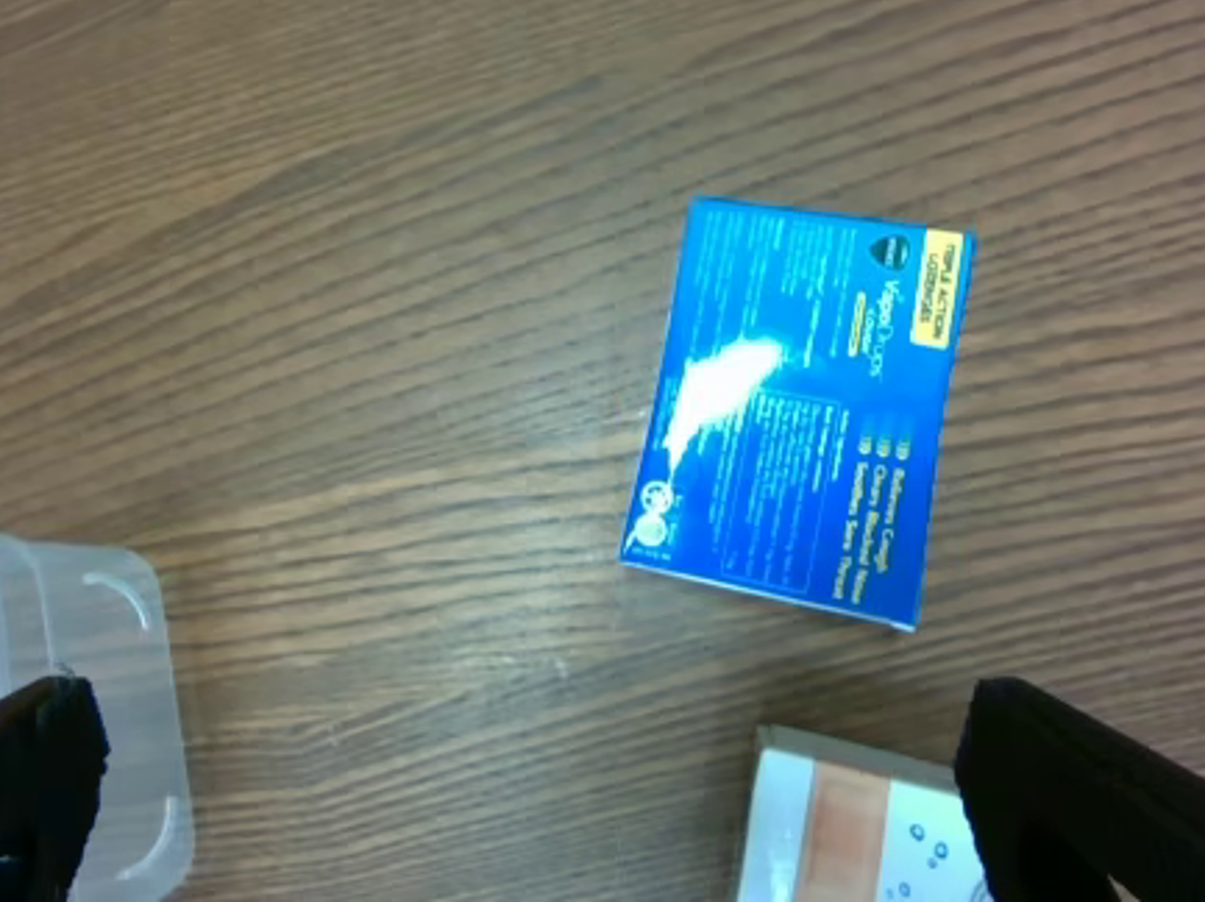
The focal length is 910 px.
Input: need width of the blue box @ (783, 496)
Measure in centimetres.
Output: I'd say 8.0 cm.
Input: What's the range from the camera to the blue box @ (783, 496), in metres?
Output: It's 0.257 m away.
